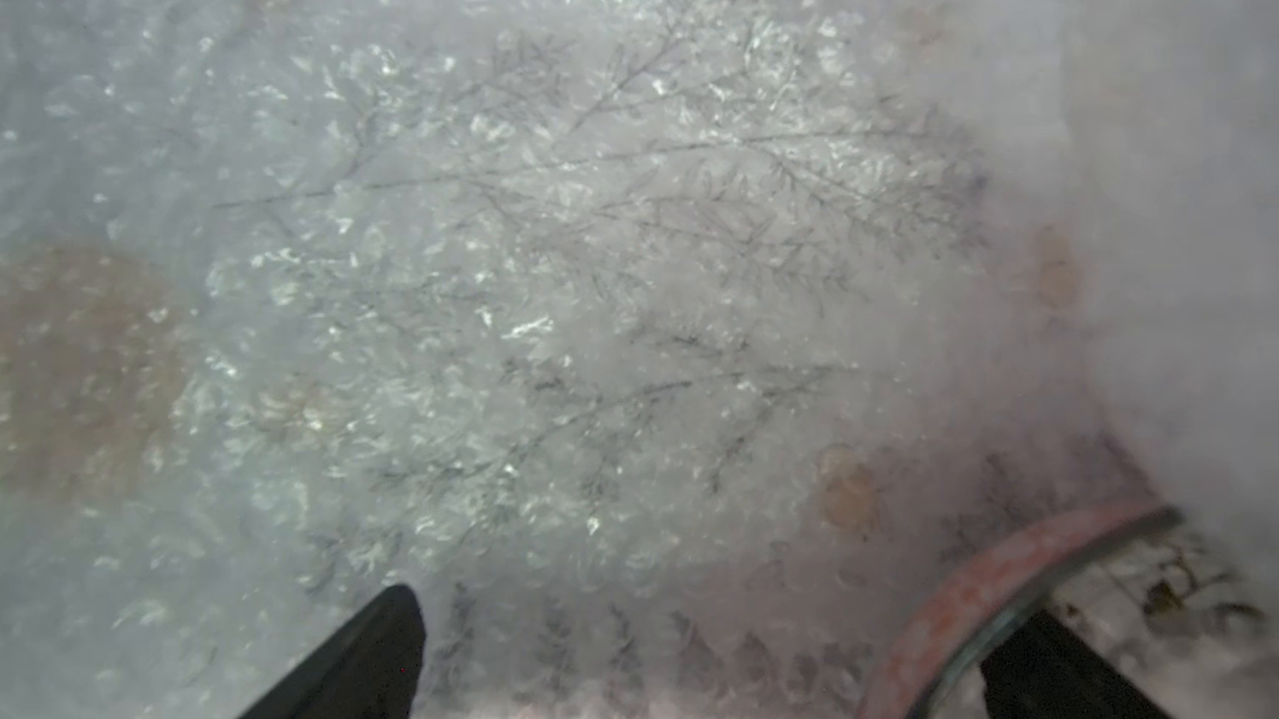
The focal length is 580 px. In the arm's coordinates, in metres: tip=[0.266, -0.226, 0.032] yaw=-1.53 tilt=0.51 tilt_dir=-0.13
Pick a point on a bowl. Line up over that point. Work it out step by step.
Bowl: pixel (1009, 605)
Going straight down, the gripper lands at: (682, 555)
Offset right in the image ~ 0.041 m
Offset up in the image ~ 0.007 m (measured parallel to the ground, though from here the point appears below the landing spot)
Image right, in the arm's axes = (cos(yaw), sin(yaw)) = (cos(-1.53), sin(-1.53)) = (0.041, -0.999)
Image up, in the arm's axes = (-sin(yaw), cos(yaw)) = (0.999, 0.041)
Move = offset right * image right + offset up * image up = 0.041 * (0.041, -0.999) + 0.007 * (0.999, 0.041) = (0.009, -0.041) m
Goal = tip + move = (0.266, -0.226) + (0.009, -0.041) = (0.275, -0.267) m
Distance to move = sqrt(0.009**2 + (-0.041)**2) = 0.042 m
Already lined up (within 0.02 m)? 0.042 >= 0.02, so no
